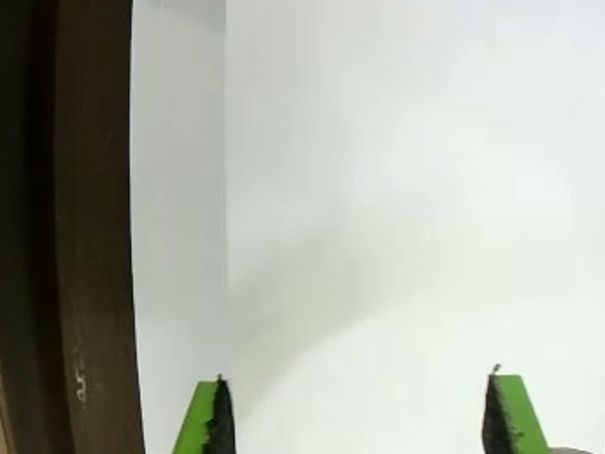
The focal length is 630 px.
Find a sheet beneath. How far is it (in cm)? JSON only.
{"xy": [174, 118], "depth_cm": 18.1}
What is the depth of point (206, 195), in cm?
19.3
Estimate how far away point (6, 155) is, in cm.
16.4
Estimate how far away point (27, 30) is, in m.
0.156
